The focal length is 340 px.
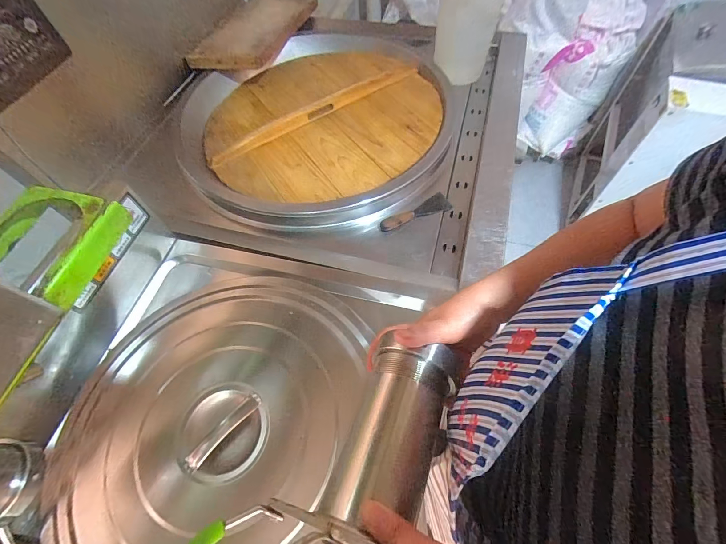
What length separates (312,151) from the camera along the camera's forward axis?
3.005 feet

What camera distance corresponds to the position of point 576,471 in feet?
0.560

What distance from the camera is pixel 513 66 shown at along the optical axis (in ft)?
3.849

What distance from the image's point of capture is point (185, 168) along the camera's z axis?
84.5 cm

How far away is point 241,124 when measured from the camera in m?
1.020

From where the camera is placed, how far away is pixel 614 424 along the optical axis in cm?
17.1

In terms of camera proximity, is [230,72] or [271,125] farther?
[230,72]

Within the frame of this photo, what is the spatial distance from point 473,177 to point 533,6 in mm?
1316

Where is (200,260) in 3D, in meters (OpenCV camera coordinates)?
(-0.343, -0.024, 0.718)

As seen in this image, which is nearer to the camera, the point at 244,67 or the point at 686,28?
the point at 244,67

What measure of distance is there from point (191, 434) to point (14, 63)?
2.709 ft

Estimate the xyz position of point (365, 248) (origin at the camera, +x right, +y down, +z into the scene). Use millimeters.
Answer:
(5, -55, 787)

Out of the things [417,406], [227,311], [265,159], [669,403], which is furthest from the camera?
[265,159]

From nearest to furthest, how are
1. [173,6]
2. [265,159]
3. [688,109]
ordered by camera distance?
[265,159]
[688,109]
[173,6]

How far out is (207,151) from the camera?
937mm

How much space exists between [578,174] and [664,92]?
0.865 m

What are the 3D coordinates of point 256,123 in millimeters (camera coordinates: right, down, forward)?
(-320, -444, 1016)

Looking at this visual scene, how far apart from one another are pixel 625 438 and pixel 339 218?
0.701 meters

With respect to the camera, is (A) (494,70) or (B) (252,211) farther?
(A) (494,70)

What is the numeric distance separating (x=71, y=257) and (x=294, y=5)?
137.0cm

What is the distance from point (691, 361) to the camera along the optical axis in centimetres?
15.8

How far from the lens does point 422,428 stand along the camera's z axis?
28.8cm

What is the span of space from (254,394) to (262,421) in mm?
40
